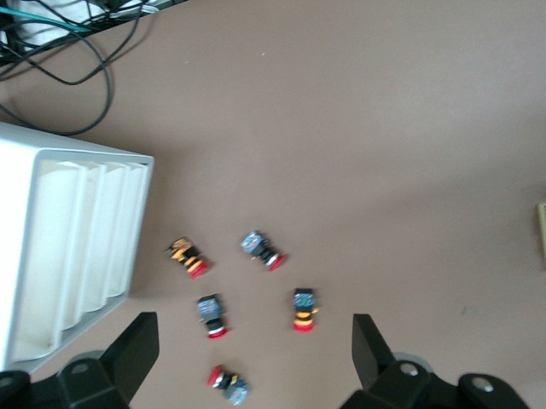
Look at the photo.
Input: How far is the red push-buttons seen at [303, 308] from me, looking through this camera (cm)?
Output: 60.1
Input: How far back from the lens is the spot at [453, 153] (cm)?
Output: 58.7
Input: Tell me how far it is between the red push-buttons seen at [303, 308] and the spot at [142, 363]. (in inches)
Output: 19.4
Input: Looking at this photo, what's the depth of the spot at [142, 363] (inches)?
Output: 5.3
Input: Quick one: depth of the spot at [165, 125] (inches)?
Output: 23.9
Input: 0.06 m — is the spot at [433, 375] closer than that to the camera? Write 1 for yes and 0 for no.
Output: 0
